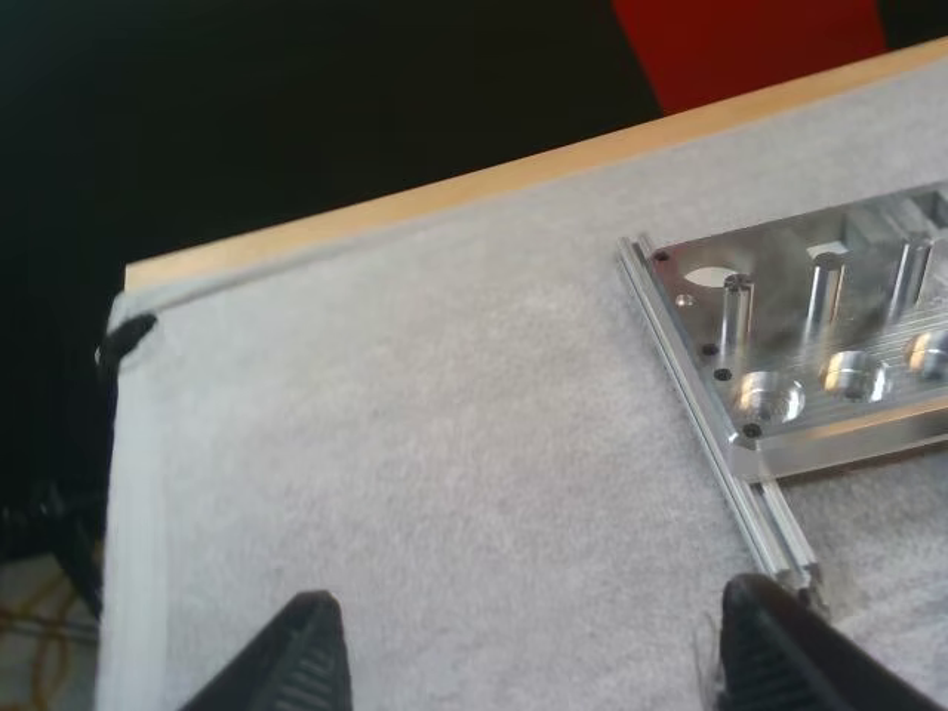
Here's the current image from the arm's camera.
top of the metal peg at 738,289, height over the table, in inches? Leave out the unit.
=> 4.0
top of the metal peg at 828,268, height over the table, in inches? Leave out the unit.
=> 4.0
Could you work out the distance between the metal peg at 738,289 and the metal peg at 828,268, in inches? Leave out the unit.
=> 2.1
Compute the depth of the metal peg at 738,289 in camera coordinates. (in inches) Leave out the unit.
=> 21.0
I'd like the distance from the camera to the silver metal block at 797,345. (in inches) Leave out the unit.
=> 21.8
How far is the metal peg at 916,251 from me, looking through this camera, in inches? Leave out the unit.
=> 21.1
